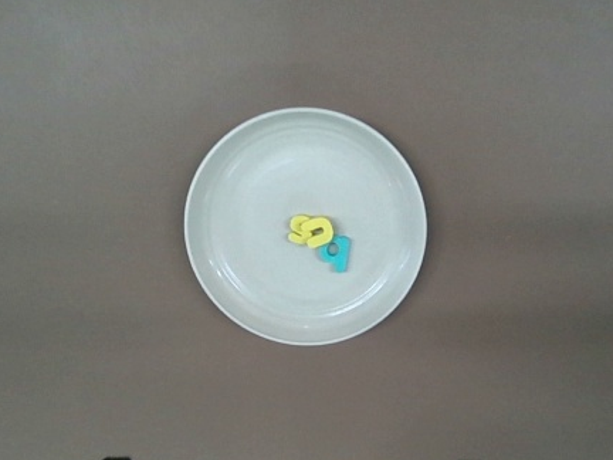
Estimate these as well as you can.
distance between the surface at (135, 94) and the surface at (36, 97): 84 mm
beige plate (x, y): (247, 271)
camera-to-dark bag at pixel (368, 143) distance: not in this picture
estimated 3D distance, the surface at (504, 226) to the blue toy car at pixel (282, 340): not in this picture
